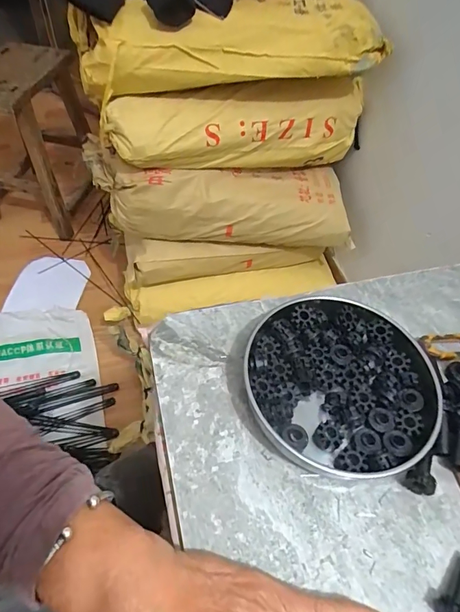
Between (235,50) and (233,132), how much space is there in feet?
0.523

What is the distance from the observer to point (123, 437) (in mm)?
964

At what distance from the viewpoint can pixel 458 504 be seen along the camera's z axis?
28.1cm

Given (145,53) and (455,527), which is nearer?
(455,527)

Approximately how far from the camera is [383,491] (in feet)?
0.925

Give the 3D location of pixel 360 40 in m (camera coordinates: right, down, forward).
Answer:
(0.270, -0.553, 0.835)

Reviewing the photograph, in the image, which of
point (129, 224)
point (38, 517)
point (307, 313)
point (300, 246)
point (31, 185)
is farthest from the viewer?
point (31, 185)

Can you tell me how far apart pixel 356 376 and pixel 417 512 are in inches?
3.73

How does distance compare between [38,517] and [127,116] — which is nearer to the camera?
[38,517]

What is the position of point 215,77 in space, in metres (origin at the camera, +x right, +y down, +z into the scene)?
(-0.030, -0.476, 0.834)

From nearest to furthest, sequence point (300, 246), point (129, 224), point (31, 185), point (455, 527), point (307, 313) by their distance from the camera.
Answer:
1. point (455, 527)
2. point (307, 313)
3. point (129, 224)
4. point (300, 246)
5. point (31, 185)

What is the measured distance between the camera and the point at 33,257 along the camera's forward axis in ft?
5.014

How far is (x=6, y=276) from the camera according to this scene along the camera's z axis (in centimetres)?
147.9

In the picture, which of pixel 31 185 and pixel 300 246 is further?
pixel 31 185

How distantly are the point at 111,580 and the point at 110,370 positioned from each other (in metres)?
1.037

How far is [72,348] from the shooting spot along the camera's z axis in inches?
48.37

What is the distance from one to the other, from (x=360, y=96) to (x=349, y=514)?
40.20 inches

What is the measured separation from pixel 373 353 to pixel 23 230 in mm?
1599

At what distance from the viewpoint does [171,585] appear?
0.218 metres

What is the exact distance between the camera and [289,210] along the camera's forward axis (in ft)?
3.470

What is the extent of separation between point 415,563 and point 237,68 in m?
0.870

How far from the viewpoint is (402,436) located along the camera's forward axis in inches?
11.52

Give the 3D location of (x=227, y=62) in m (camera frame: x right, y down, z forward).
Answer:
(-0.005, -0.503, 0.827)
